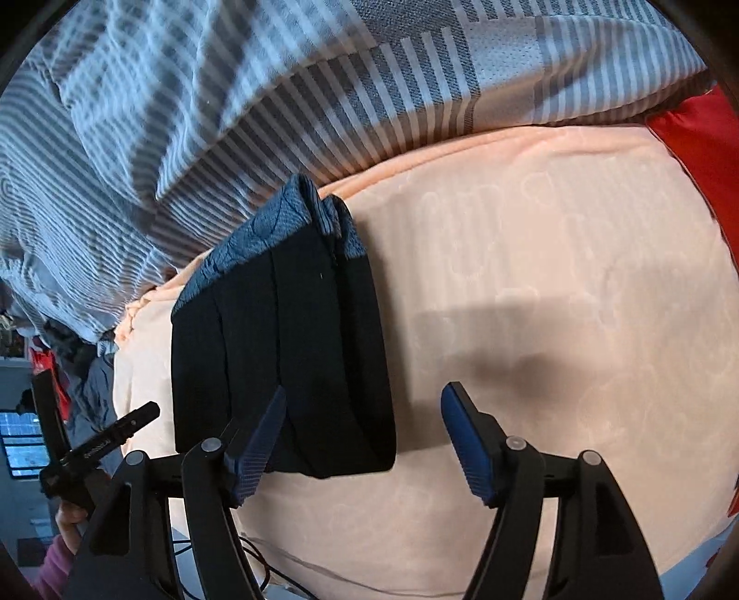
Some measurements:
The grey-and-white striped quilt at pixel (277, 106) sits 15.4 cm from the camera.
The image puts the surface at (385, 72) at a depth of 13.5 cm.
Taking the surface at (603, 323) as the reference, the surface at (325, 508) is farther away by 5.9 cm.
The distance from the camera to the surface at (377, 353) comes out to 16.5 cm.
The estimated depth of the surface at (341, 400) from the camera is 14.5 cm.
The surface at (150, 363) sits 37.9 cm from the camera.
